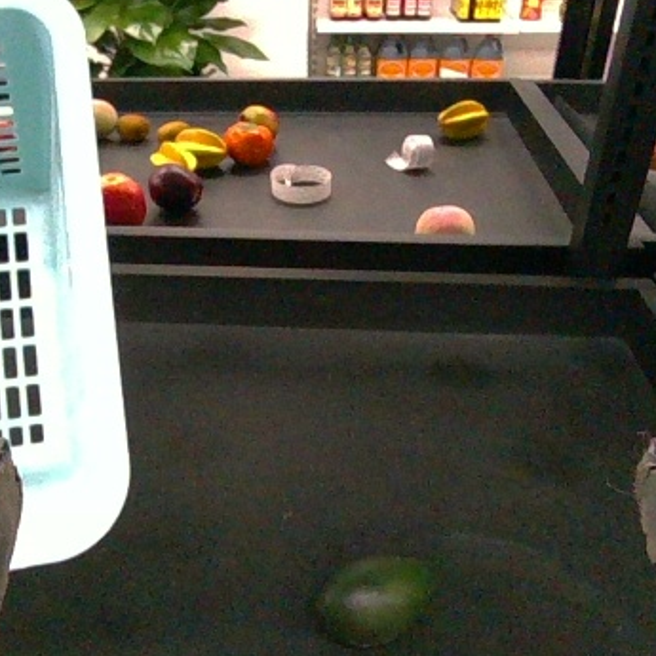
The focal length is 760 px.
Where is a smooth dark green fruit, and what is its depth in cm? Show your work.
Pixel: (373, 598)
Opposite edges: (316, 602), (428, 602)
Span in the image = 428 − 316 = 112 px
Physical span ≈ 8.1 cm
Distance from the camera = focal length × physical span ÷ span in the image = 760 × 8.1 ÷ 112 = 55.0 cm
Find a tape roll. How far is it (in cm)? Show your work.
Pixel: (301, 185)
Opposite edges: (270, 184), (329, 184)
Span in the image = 329 − 270 = 59 px
Physical span ≈ 9.6 cm
Distance from the camera = focal length × physical span ÷ span in the image = 760 × 9.6 ÷ 59 = 123.7 cm
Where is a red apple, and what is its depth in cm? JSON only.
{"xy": [124, 198], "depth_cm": 113.1}
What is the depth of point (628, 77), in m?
0.79
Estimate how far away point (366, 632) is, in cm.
53.3
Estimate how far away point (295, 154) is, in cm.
139.7
